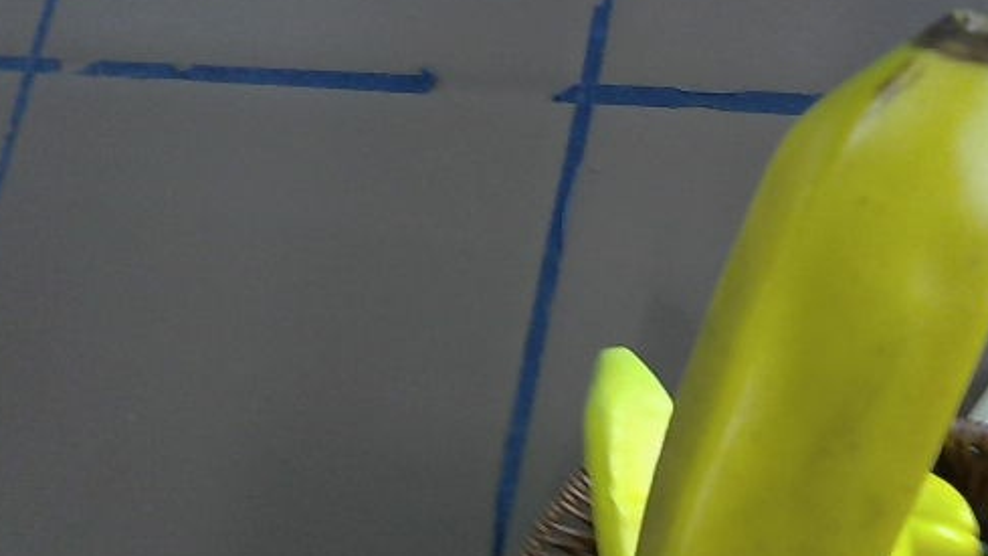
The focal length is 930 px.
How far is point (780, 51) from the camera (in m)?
0.420
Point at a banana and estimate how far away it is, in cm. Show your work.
Location: (855, 302)
Edges: (699, 340), (942, 436)
Span in pixels = √((942 - 699)² + (436 - 340)²) = 261 px
Actual span ≈ 3.1 cm
Distance = focal length · actual span / span in pixels = 930 · 3.1 / 261 = 11.0 cm
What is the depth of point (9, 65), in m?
0.612
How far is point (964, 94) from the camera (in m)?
0.108
